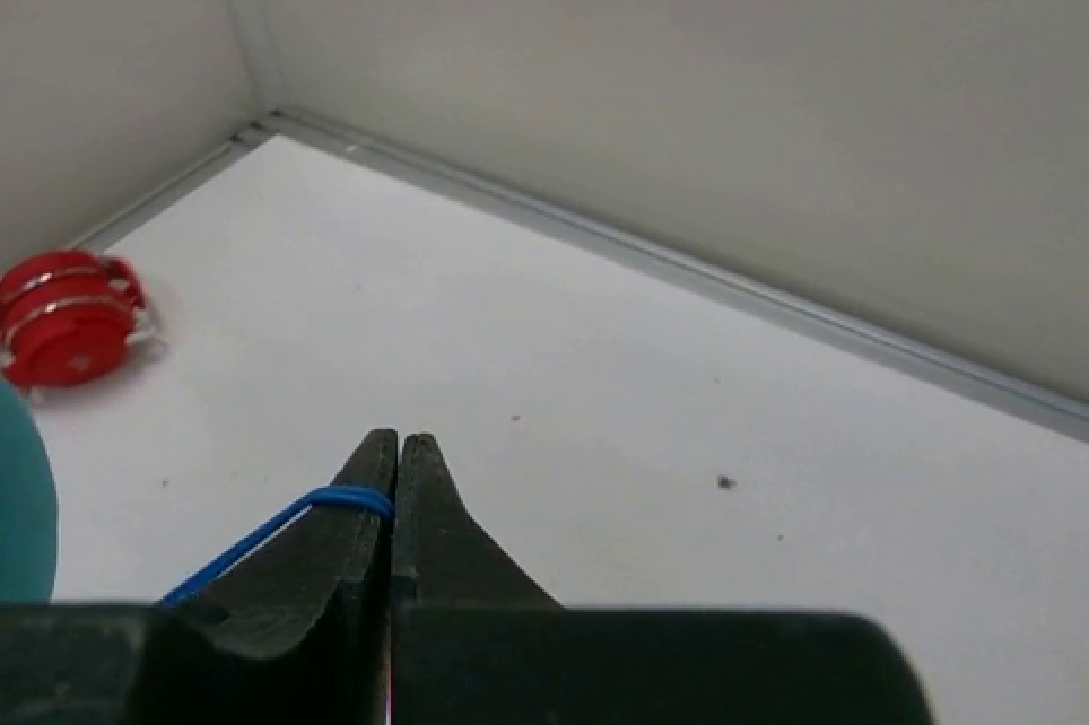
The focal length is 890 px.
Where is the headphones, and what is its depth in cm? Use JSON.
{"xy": [62, 317], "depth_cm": 63.6}
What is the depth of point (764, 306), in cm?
65.1
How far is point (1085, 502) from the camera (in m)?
0.501
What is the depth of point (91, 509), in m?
0.595
